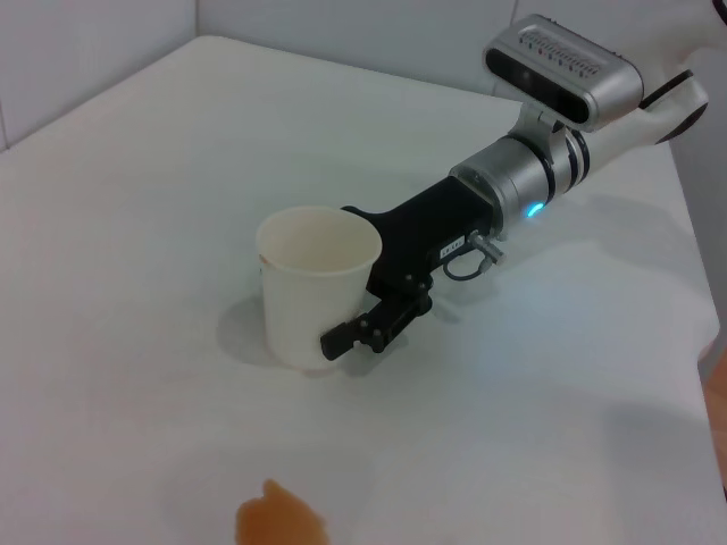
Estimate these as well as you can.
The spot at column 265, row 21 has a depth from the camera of thirty-five inches.
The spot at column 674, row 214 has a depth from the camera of twenty-six inches.
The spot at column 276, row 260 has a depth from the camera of sixteen inches.
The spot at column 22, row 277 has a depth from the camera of eighteen inches.
